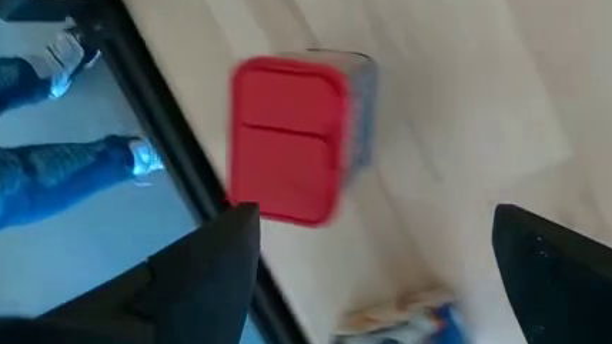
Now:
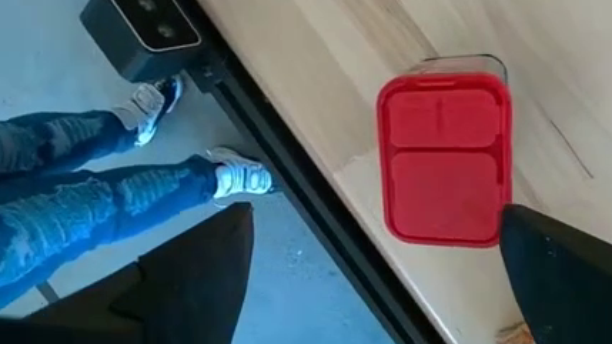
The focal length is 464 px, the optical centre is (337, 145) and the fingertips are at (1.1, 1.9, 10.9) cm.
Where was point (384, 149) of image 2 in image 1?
[233, 124]
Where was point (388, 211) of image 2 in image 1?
[232, 184]
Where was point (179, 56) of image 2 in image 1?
[62, 2]
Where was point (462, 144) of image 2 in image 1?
[301, 128]
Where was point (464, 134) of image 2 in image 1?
[304, 119]
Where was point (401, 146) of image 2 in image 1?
[248, 123]
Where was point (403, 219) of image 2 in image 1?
[242, 192]
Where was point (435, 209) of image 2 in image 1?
[271, 185]
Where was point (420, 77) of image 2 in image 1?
[271, 60]
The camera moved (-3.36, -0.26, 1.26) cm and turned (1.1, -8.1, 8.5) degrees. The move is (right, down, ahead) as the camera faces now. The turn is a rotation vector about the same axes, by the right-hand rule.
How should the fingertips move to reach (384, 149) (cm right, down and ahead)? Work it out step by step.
Match in image 1: (233, 124)
Lens distortion: small
Without the rotation = (233, 124) rotated by (-1.1, 8.1, -8.5) degrees = (299, 144)
Disparity in x = 299 − 384 = -85 px
Pixels from centre = 299 − 337 = -38 px
Depth = (focal length × move right − pixels from centre × move ahead) ÷ disparity = (464 × (-3.36) − (-38) × 1.26) ÷ (-85) = (-1559.04 − (-47.88)) ÷ (-85) = -1511.16 ÷ (-85) = 17.8 cm
Right of the camera = (x − centre x) × depth ÷ focal length = (384 − 337) × 17.8 ÷ 464 = 1.8 cm
Down from the camera = (y − centre y) × depth ÷ focal length = (149 − 145) × 17.8 ÷ 464 = 0.2 cm
Offset = (right, down, depth) − fingertips = (1.8, 0.2, 17.8) − (1.1, 1.9, 10.9) = (0.7, -1.7, 6.9) cm
Is that point where the fingertips would close? no
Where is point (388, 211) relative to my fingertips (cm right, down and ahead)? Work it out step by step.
Match in image 1: (232, 184)
Lens distortion: small
Without the rotation = (232, 184) rotated by (-1.1, 8.1, -8.5) degrees = (306, 202)
Disparity in x = 306 − 388 = -82 px
Pixels from centre = 306 − 337 = -31 px
Depth = (focal length × move right − pixels from centre × move ahead) ÷ disparity = (464 × (-3.36) − (-31) × 1.26) ÷ (-82) = (-1559.04 − (-39.06)) ÷ (-82) = -1519.98 ÷ (-82) = 18.5 cm
Right of the camera = (x − centre x) × depth ÷ focal length = (388 − 337) × 18.5 ÷ 464 = 2.0 cm
Down from the camera = (y − centre y) × depth ÷ focal length = (211 − 145) × 18.5 ÷ 464 = 2.6 cm
Offset = (right, down, depth) − fingertips = (2.0, 2.6, 18.5) − (1.1, 1.9, 10.9) = (0.9, 0.7, 7.6) cm
Is that point where the fingertips would close? no
